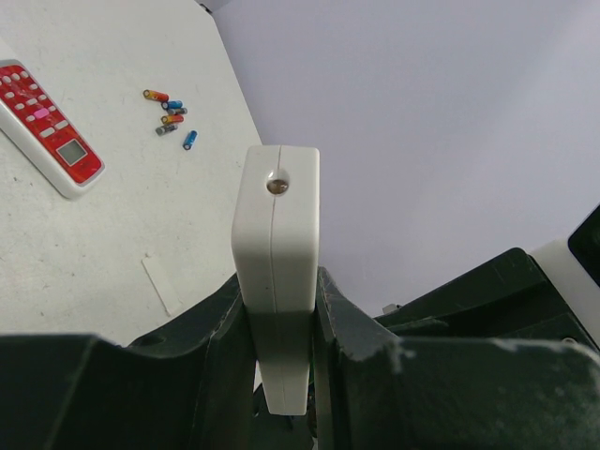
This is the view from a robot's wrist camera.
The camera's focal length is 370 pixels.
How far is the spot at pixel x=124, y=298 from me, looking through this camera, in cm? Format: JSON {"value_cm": 31.8}
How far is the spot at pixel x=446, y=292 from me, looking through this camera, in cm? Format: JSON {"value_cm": 18.7}
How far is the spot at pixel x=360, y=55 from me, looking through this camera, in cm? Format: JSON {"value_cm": 79.9}
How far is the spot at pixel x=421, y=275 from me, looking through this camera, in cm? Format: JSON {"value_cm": 81.3}
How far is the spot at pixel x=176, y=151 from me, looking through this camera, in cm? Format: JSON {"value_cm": 48.7}
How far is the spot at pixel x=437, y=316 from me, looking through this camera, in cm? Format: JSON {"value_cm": 18.0}
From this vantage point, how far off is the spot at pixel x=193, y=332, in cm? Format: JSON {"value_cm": 8.0}
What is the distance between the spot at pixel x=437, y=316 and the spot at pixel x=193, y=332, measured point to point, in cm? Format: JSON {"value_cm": 13.7}
